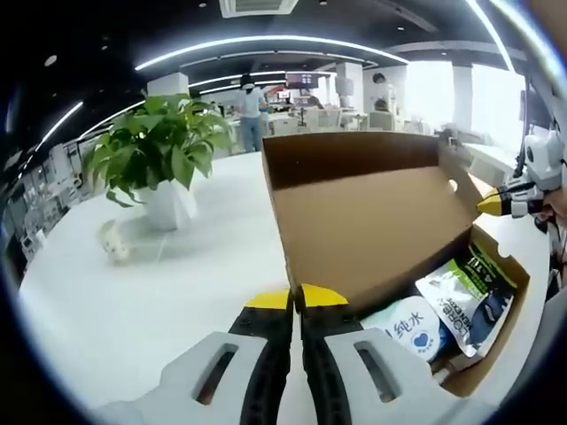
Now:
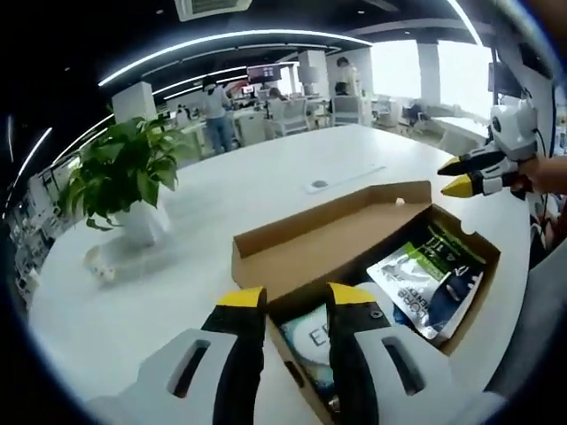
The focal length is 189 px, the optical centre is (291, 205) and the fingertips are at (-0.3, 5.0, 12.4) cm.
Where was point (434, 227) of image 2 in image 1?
[474, 247]
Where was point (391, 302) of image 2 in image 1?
[437, 318]
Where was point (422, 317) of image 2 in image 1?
[464, 334]
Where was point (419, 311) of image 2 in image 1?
[461, 328]
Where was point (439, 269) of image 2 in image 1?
[479, 289]
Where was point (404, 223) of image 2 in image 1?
[451, 239]
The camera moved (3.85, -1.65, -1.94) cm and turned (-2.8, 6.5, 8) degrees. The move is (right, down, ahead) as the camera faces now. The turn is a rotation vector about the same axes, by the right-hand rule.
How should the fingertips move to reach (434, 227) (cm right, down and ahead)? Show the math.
Same point in image 1: (474, 247)
Lens distortion: too large to triangulate
Depth by eye ≈ 22.8 cm
Right of the camera ≈ 22.1 cm
Down from the camera ≈ 3.3 cm
From the fingertips = (right, down, depth) - fingertips = (22.1, 3.3, 22.8) - (-0.3, 5.0, 12.4) = (22.4, -1.7, 10.4) cm
Between the fingers? no
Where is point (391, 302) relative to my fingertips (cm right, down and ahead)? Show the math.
Same point in image 1: (437, 318)
Lens distortion: too large to triangulate
Depth by eye ≈ 15.9 cm
Right of the camera ≈ 10.5 cm
Down from the camera ≈ 10.1 cm
From the fingertips = (right, down, depth) - fingertips = (10.5, 10.1, 15.9) - (-0.3, 5.0, 12.4) = (10.8, 5.1, 3.5) cm
Between the fingers? no
